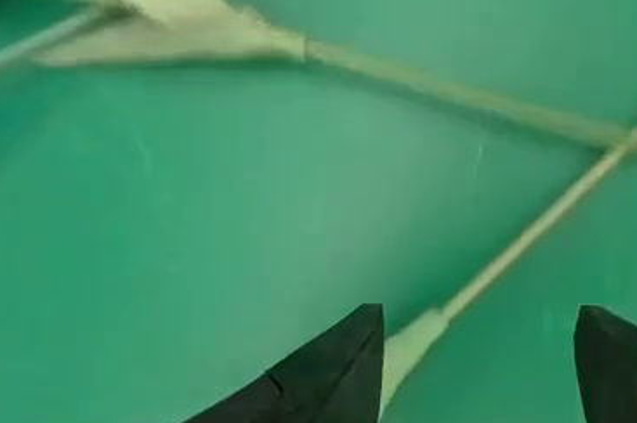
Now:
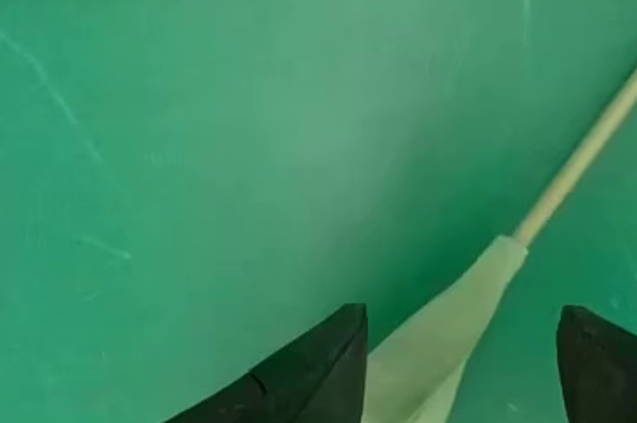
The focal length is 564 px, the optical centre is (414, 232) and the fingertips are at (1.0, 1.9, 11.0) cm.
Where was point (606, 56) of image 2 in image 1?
[525, 199]
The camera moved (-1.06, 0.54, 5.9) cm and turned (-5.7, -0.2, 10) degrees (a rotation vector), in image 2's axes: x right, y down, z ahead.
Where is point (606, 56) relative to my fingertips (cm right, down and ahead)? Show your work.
Same point in image 1: (525, 199)
Lens distortion: small
With the camera's turn undone = (525, 199) rotated by (5.7, 0.2, -10) degrees = (516, 123)
Shift in x = 516 - 606 = -90 px
Pixels from centre = 516 - 414 = 102 px
Depth = (focal length × move right - pixels from centre × move ahead) / shift = (564 × (-1.06) - 102 × 5.9) / (-90) = (-597.84 - 601.8) / (-90) = -1199.64 / (-90) = 13.3 cm
Right of the camera = (x - centre x) × depth / focal length = (606 - 414) × 13.3 / 564 = 4.5 cm
Down from the camera = (y - centre y) × depth / focal length = (56 - 232) × 13.3 / 564 = -4.2 cm
From the fingertips = (right, down, depth) - fingertips = (4.5, -4.2, 13.3) - (1.0, 1.9, 11.0) = (3.5, -6.1, 2.3) cm
Would the fingertips close on that exact spot? no
